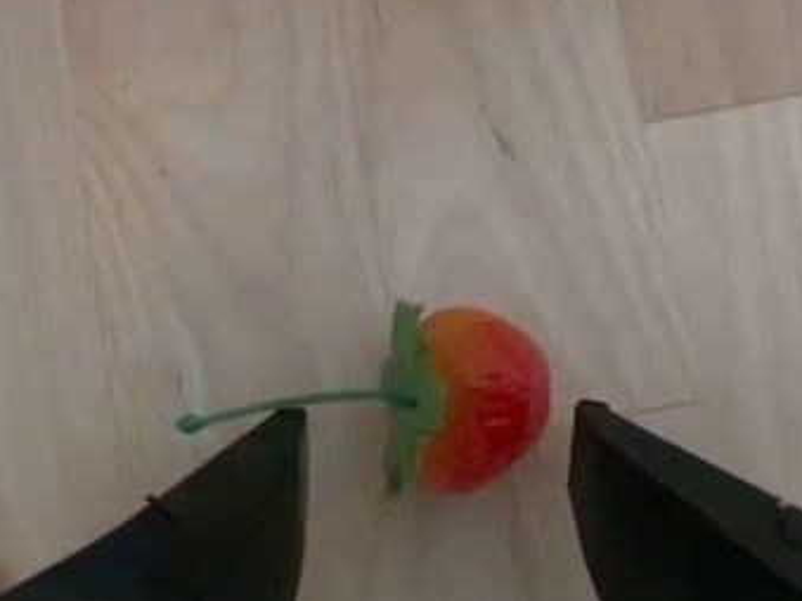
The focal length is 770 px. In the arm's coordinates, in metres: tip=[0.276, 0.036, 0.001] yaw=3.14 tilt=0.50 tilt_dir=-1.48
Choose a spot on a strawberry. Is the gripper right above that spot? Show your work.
Strawberry: at (462, 389)
Going straight down, the gripper lands at: (436, 436)
Offset right in the picture ≈ 0.004 m
Offset up in the picture ≈ 0.007 m
Picture right, in the arm's axes = (cos(yaw), sin(yaw)) = (cos(3.14), sin(3.14)) = (-1.000, 0.002)
Picture up, in the arm's axes = (-sin(yaw), cos(yaw)) = (-0.002, -1.000)
Move = offset right × picture right + offset up × picture up = 0.004 × (-1.000, 0.002) + 0.007 × (-0.002, -1.000) = (-0.004, -0.007) m
New position = tip + move = (0.276, 0.036) + (-0.004, -0.007) = (0.272, 0.029) m
Distance to move = √((-0.004)² + (-0.007)²) = 0.008 m
Lined up (within 0.02 m)? 0.008 < 0.02, so yes
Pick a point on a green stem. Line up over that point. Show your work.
Green stem: at (351, 396)
Going straight down, the gripper lands at: (436, 436)
Offset right in the picture ≈ -0.013 m
Offset up in the picture ≈ 0.006 m
Picture right, in the arm's axes = (cos(yaw), sin(yaw)) = (cos(3.14), sin(3.14)) = (-1.000, 0.002)
Picture up, in the arm's axes = (-sin(yaw), cos(yaw)) = (-0.002, -1.000)
Move = offset right × picture right + offset up × picture up = -0.013 × (-1.000, 0.002) + 0.006 × (-0.002, -1.000) = (0.013, -0.006) m
New position = tip + move = (0.276, 0.036) + (0.013, -0.006) = (0.289, 0.030) m
Distance to move = √(0.013² + (-0.006)²) = 0.014 m
Lined up before moving (within 0.02 m)? 0.014 < 0.02, so yes
